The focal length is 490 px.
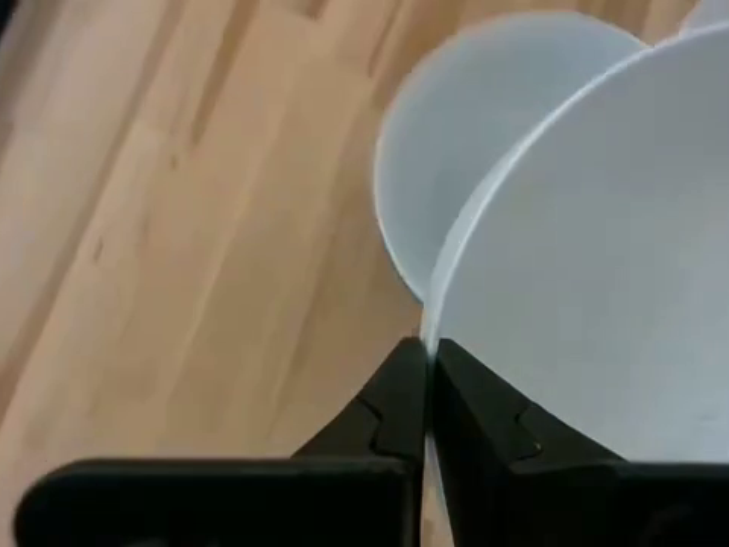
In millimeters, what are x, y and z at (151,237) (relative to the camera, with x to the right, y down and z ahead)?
(-136, -23, 321)

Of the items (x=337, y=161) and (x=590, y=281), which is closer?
(x=590, y=281)

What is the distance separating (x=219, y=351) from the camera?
1.044 ft

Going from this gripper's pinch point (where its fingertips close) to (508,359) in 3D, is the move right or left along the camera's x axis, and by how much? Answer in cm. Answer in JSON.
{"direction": "right", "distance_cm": 2.0}

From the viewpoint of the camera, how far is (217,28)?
33.5 cm

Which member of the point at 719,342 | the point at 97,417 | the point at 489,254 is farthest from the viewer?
the point at 97,417

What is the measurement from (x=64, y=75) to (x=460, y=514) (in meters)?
0.36

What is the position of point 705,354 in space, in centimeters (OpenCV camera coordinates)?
(10.1, 2.4, 13.9)

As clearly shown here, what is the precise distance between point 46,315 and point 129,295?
0.166 ft

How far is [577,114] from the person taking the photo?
105 mm

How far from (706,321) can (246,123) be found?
0.29 m

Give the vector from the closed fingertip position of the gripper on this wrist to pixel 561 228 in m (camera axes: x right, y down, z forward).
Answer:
(0.032, -0.031, 0.009)

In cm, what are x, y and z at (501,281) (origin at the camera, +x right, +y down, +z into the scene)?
(3.3, 0.2, 11.5)

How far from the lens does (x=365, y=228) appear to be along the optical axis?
0.33 m

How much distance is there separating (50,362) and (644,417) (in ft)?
1.06

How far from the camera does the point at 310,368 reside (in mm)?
321

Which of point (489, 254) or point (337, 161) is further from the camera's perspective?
point (337, 161)

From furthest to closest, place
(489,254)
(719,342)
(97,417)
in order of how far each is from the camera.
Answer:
(97,417) > (719,342) > (489,254)

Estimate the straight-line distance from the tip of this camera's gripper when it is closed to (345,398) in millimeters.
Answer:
223

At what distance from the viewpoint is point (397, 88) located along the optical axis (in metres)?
0.34

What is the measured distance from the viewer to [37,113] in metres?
0.32

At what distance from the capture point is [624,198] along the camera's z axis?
0.12m

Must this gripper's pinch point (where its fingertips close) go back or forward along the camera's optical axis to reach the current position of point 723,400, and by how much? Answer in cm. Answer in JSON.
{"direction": "forward", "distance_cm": 3.3}

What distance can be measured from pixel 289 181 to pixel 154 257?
0.10 metres

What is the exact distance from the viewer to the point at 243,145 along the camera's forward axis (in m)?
0.33

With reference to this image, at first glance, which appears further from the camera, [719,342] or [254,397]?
[254,397]

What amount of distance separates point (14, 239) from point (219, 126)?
0.14m
